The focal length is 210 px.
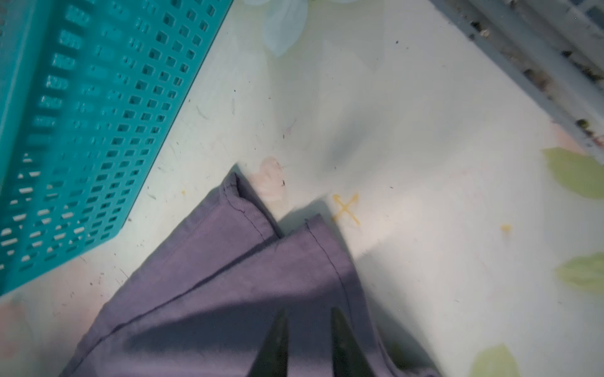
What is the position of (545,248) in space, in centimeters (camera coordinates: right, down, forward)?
(14.2, 3.0, 12.4)

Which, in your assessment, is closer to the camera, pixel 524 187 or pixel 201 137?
pixel 524 187

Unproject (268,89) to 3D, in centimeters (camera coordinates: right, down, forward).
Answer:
(-2.8, -7.8, 16.9)

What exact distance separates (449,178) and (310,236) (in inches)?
3.93

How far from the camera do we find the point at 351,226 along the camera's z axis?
0.157 meters

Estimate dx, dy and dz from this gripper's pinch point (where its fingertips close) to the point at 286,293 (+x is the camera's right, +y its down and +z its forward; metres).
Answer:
(-0.014, 0.025, 0.077)

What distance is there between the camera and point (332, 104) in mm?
155

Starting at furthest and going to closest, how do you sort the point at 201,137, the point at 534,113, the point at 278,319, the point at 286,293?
1. the point at 201,137
2. the point at 286,293
3. the point at 534,113
4. the point at 278,319

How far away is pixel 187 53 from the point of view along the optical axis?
0.173 meters

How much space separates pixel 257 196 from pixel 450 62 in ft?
0.522

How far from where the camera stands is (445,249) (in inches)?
5.49

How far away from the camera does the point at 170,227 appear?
214 millimetres

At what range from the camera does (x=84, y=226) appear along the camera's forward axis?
0.190 meters

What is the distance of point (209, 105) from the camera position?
187 millimetres

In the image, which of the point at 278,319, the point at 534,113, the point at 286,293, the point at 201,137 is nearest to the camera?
the point at 278,319

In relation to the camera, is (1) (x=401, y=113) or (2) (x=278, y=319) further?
(1) (x=401, y=113)

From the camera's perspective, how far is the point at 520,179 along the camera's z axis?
0.125m

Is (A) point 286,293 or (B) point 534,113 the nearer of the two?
(B) point 534,113

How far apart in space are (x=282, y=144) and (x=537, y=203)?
6.50 inches

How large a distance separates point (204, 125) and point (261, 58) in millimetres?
74

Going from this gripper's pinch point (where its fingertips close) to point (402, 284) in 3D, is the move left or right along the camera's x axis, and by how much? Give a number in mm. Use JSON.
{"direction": "right", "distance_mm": 69}

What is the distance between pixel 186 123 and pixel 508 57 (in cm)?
24.6

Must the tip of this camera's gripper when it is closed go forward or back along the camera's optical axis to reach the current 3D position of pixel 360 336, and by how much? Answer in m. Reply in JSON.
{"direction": "forward", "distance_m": 0.056}

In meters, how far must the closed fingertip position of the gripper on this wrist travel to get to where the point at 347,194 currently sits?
0.085

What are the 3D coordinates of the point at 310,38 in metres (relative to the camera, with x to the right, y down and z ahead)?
(0.005, -0.107, 0.156)

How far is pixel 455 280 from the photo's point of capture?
0.139m

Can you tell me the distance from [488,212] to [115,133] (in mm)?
265
